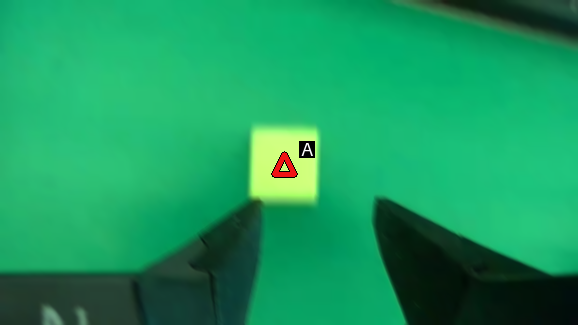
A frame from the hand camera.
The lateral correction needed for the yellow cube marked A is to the left.
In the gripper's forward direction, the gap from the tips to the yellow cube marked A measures 2.1 cm.
